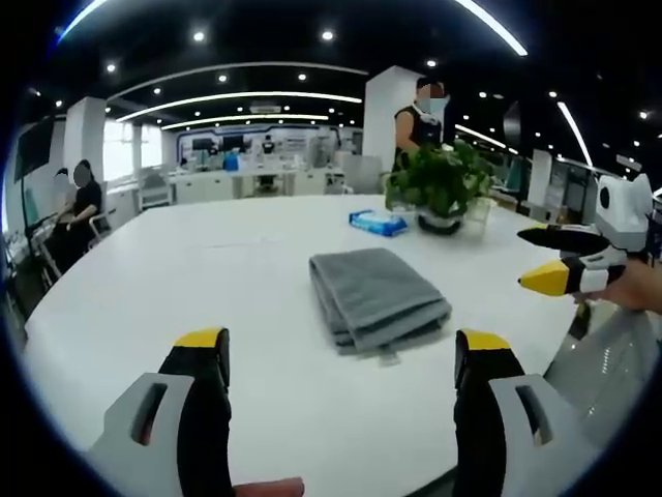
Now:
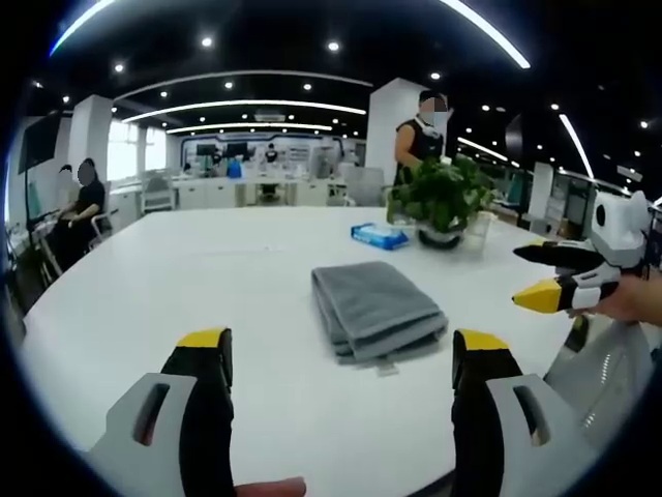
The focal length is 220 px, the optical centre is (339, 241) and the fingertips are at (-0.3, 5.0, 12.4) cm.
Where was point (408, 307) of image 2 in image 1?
[409, 293]
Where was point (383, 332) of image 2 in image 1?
[384, 321]
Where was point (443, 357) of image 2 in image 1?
[446, 345]
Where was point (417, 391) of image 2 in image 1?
[420, 381]
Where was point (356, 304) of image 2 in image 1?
[356, 292]
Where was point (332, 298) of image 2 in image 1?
[331, 287]
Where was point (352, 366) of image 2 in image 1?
[353, 356]
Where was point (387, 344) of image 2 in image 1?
[389, 332]
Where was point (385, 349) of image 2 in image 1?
[387, 338]
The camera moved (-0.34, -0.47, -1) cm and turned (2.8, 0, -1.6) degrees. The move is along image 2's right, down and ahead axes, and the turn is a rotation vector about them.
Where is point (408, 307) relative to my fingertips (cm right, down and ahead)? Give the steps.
In image 1: (409, 293)
Lens distortion: small
With the camera's turn undone = (409, 293) rotated by (-2.8, 0, 1.6) degrees = (408, 306)
Parallax in y = 306 − 307 = -1 px, too small to triangulate
Depth ≈ 29.6 cm
Right of the camera ≈ 9.9 cm
Down from the camera ≈ 9.5 cm
From the fingertips = (right, down, depth) − fingertips = (9.9, 9.5, 29.6) − (-0.3, 5.0, 12.4) = (10.2, 4.5, 17.2) cm
If I closed now, would that point be between the fingertips? no
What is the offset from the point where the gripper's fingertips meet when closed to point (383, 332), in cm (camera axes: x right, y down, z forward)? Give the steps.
In image 1: (384, 321)
Lens distortion: small
With the camera's turn undone = (384, 321) rotated by (-2.8, 0, 1.6) degrees = (382, 335)
Parallax in y = 335 − 332 = 3 px, too small to triangulate
Depth ≈ 25.5 cm
Right of the camera ≈ 5.5 cm
Down from the camera ≈ 11.5 cm
From the fingertips = (right, down, depth) − fingertips = (5.5, 11.5, 25.5) − (-0.3, 5.0, 12.4) = (5.8, 6.5, 13.1) cm
If I closed now, would that point be between the fingertips? no
